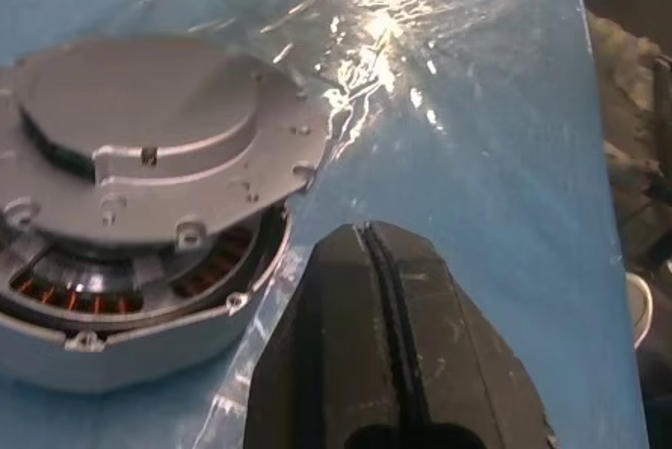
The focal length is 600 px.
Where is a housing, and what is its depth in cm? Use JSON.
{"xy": [86, 321], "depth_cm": 12.0}
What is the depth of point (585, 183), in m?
0.27
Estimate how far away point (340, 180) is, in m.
0.22
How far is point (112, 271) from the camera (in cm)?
12.5
